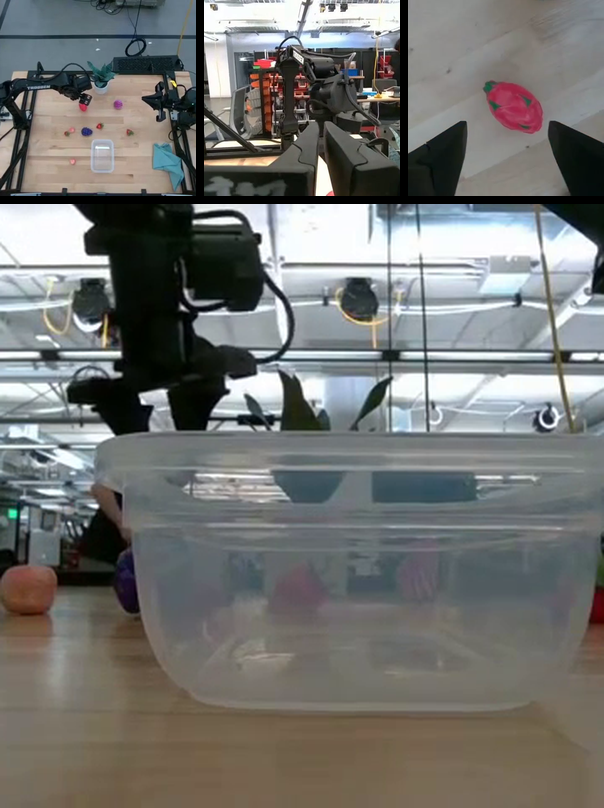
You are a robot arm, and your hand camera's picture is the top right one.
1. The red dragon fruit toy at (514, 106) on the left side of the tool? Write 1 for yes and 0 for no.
0
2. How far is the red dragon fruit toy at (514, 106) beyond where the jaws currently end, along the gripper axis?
That'd be 7.0 cm.
